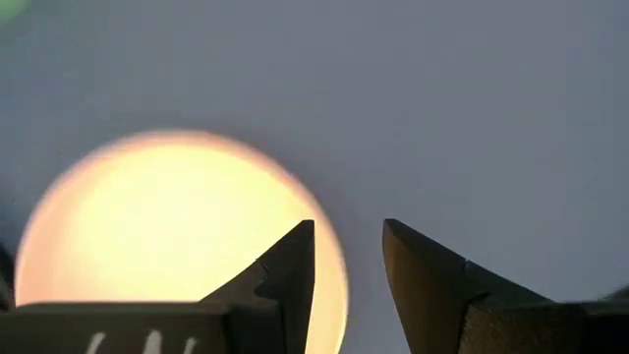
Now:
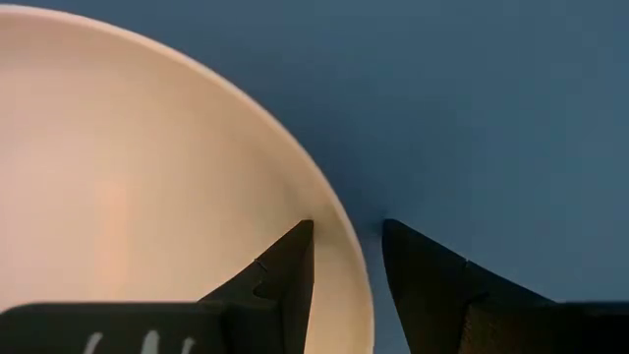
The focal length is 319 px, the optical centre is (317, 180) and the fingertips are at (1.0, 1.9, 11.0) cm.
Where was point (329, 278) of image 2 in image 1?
[328, 279]
